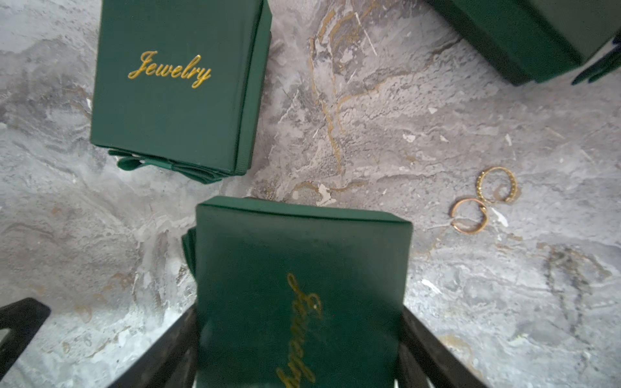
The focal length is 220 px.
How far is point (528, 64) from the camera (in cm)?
10.5
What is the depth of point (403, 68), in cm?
13.1
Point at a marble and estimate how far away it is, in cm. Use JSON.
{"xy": [391, 112], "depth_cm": 13.3}
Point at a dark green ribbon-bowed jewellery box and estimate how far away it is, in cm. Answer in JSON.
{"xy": [300, 272], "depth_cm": 8.3}
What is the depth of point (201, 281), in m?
0.084
